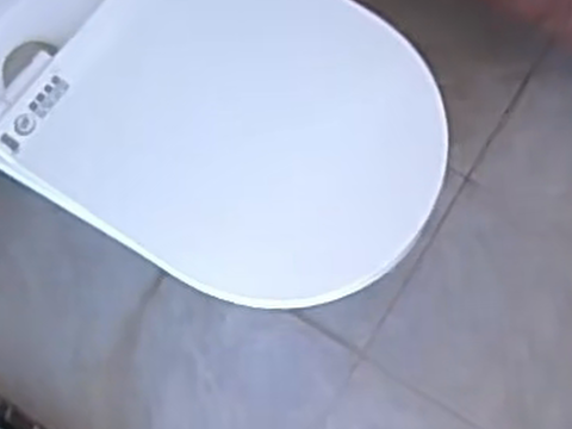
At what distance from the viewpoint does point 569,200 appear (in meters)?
1.285

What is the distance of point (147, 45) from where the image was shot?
1016mm

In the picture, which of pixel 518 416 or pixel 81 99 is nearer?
pixel 81 99

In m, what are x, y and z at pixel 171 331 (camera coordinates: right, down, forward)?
(-0.151, 0.154, 1.316)

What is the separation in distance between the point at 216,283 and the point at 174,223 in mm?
76

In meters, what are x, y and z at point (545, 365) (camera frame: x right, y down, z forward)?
(0.335, 0.194, 1.242)

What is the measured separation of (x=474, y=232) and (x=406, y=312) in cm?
14.0

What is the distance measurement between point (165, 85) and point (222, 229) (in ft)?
0.539

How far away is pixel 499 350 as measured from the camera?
124.8 cm

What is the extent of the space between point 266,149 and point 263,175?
2.8 cm

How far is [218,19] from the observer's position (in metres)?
1.017

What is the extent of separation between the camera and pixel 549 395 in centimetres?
123.1

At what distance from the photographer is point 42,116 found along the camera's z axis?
3.278 feet

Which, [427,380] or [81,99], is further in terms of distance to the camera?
[427,380]

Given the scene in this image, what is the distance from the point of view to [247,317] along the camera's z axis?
1.307 meters

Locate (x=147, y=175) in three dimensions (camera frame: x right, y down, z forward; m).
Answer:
(-0.144, -0.042, 1.020)

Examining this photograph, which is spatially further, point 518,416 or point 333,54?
point 518,416

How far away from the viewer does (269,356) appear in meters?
1.291

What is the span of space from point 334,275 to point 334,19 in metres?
0.268

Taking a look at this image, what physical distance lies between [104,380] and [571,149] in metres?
0.704

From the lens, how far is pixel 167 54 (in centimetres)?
101.7
